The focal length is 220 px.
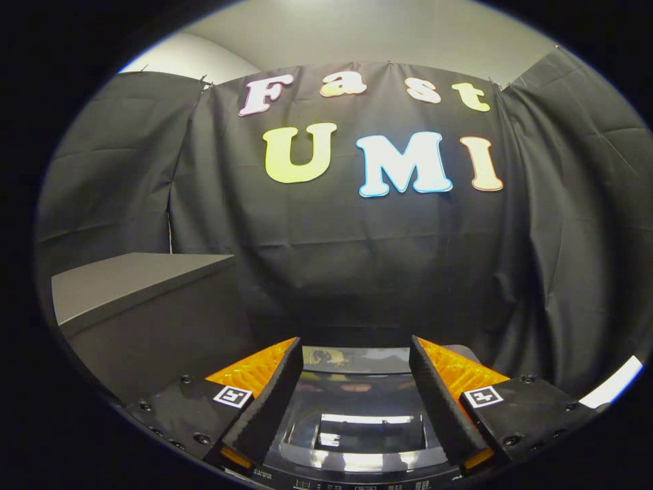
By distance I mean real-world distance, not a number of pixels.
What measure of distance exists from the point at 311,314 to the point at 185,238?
0.70 m

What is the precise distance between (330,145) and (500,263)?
0.92 meters

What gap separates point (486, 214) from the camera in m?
0.71

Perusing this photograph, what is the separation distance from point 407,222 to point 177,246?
3.330 ft

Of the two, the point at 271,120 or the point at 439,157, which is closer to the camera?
the point at 439,157

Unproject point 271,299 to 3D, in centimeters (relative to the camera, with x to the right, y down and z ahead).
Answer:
(-24.1, 26.4, 91.3)

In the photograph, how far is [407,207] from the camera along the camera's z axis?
766mm

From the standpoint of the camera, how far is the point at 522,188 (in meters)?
0.63

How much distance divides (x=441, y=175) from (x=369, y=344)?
0.83m

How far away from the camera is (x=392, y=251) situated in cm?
78.9

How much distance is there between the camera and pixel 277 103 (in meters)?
0.88

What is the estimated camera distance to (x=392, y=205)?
784 millimetres

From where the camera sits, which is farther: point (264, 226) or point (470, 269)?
point (264, 226)

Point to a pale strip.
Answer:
(611, 382)

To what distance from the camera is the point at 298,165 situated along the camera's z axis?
88.1 centimetres

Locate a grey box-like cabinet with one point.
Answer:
[138,285]

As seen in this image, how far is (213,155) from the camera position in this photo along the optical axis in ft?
2.91

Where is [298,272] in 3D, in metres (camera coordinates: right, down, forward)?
(-0.111, 0.123, 0.873)
